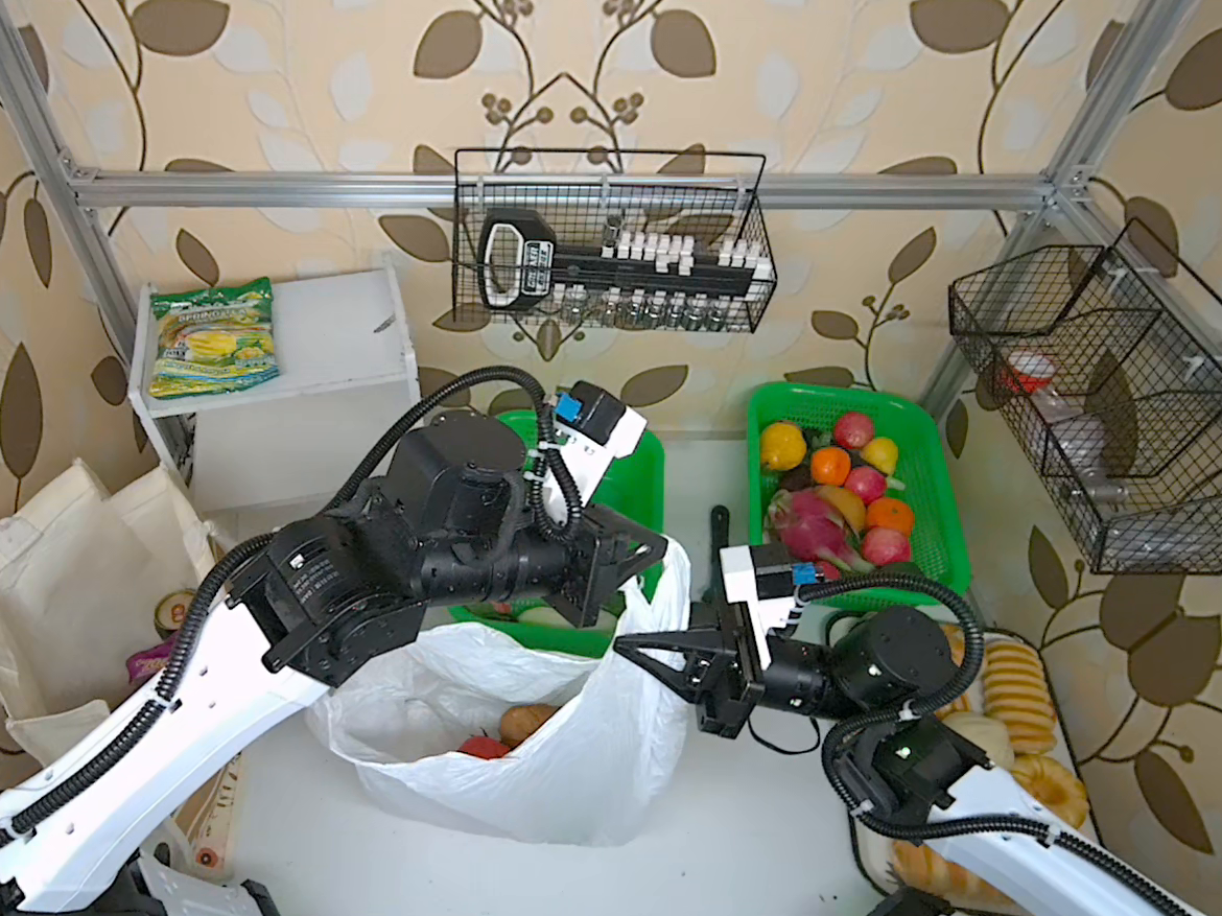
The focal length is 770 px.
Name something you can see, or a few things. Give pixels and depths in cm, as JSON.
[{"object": "yellow lemon", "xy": [783, 445], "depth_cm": 109.6}, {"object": "orange fruit", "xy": [830, 465], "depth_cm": 110.6}]
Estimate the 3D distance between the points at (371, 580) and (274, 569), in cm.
5.2
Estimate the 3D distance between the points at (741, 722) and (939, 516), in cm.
63.7
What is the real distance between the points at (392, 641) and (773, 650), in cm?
31.4
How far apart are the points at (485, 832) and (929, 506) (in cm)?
73.2
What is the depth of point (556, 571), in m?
0.48
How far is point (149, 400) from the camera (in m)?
0.80
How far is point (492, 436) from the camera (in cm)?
42.1
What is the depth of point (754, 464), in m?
1.06
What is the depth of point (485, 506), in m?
0.42
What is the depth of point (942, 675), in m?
0.51
